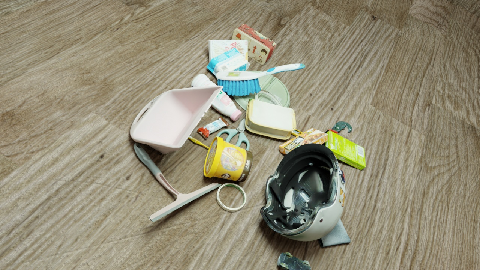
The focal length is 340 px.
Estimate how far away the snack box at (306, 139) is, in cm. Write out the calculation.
Edge pixels: (279, 147), (327, 134)
Actual size parallel to the image plane: about 16.5 cm
Size in pixels = sqrt((327 - 279)^2 + (147 - 134)^2) = 50 px
Depth = focal length * actual size / size in pixels = 340 * 16.5 / 50 = 112.2 cm
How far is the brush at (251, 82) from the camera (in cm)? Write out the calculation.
Edge pixels: (215, 76), (305, 66)
Actual size parallel to the image plane: about 30.3 cm
Size in pixels = sqrt((305 - 215)^2 + (76 - 66)^2) = 91 px
Depth = focal length * actual size / size in pixels = 340 * 30.3 / 91 = 113.2 cm
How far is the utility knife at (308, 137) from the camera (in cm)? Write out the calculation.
Edge pixels: (293, 138), (327, 136)
Actual size parallel to the image plane: about 11.7 cm
Size in pixels = sqrt((327 - 293)^2 + (138 - 136)^2) = 34 px
Depth = focal length * actual size / size in pixels = 340 * 11.7 / 34 = 117.0 cm
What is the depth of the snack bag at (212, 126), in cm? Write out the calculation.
Edge pixels: (200, 134), (224, 119)
Actual size parallel to the image plane: about 9.3 cm
Size in pixels = sqrt((224 - 200)^2 + (134 - 119)^2) = 28 px
Depth = focal length * actual size / size in pixels = 340 * 9.3 / 28 = 112.9 cm
